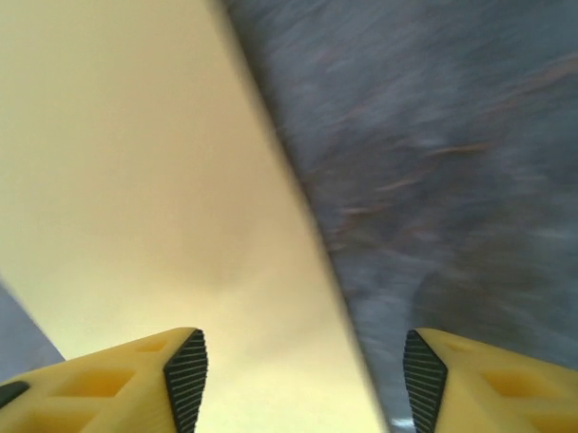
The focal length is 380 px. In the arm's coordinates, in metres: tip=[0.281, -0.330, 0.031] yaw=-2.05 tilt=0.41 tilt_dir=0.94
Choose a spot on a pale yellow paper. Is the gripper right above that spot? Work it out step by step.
Pale yellow paper: pixel (155, 215)
Going straight down, the gripper lands at: (328, 305)
Gap right in the image ≈ -0.059 m
Gap up in the image ≈ 0.020 m
Image right, in the arm's axes = (cos(yaw), sin(yaw)) = (cos(-2.05), sin(-2.05)) = (-0.461, -0.887)
Image up, in the arm's axes = (-sin(yaw), cos(yaw)) = (0.887, -0.461)
Move = gap right · image right + gap up · image up = -0.059 · (-0.461, -0.887) + 0.020 · (0.887, -0.461) = (0.045, 0.043) m
Target = tip + move = (0.281, -0.330) + (0.045, 0.043) = (0.326, -0.287) m
Length of the move = √(0.045² + 0.043²) = 0.062 m
Lined up (within 0.02 m)? 0.062 ≥ 0.02, so no
